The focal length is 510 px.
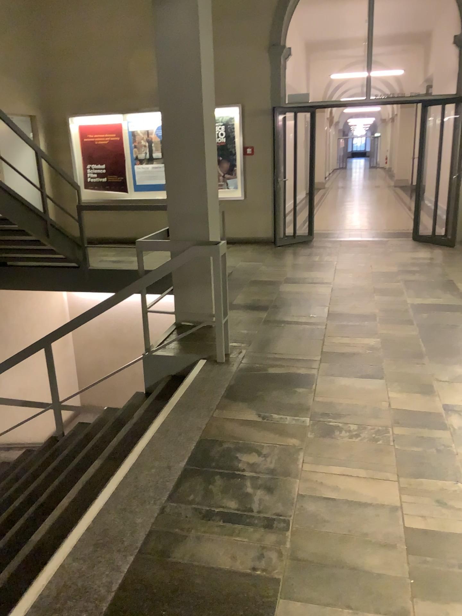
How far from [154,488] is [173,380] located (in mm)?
1575

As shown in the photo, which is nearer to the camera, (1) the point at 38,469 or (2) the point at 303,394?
(2) the point at 303,394

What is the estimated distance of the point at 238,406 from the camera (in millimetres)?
3188

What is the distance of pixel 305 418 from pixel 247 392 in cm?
50

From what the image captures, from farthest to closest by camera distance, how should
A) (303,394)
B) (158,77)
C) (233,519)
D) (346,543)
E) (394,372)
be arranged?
1. (158,77)
2. (394,372)
3. (303,394)
4. (233,519)
5. (346,543)

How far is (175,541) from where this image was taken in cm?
208

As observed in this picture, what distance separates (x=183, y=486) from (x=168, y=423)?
62 cm

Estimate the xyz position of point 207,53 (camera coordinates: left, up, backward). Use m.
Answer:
(0.19, 2.04, -4.20)

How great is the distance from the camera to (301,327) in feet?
14.9

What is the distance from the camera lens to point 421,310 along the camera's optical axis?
15.7ft

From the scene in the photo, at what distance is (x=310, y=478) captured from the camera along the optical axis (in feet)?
8.05

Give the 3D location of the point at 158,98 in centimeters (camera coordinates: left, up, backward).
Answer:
(59, 169, -426)

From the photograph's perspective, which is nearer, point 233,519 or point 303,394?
point 233,519

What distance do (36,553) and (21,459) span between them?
6.85 feet

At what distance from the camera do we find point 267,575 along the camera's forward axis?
6.25 ft

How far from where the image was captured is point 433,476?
2.43m

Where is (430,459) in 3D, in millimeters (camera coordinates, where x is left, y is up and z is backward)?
(-1005, -793, -2559)

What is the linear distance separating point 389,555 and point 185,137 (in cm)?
343

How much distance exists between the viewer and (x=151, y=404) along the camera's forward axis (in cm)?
359

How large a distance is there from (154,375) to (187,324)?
1.86 feet

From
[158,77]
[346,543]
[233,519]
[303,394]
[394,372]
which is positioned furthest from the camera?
[158,77]

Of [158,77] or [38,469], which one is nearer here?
[38,469]

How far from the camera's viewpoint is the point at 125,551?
6.70 feet
